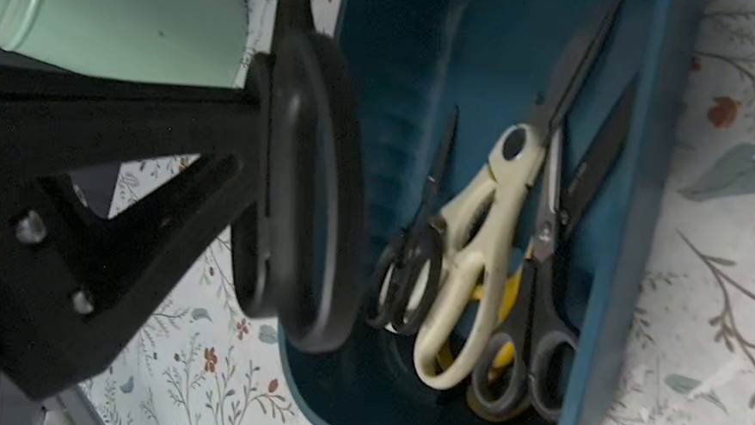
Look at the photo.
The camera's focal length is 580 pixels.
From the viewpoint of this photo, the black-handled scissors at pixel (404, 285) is 0.293 meters away.
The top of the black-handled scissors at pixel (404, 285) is 0.027 meters above the work surface.
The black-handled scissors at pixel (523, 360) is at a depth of 0.244 meters.
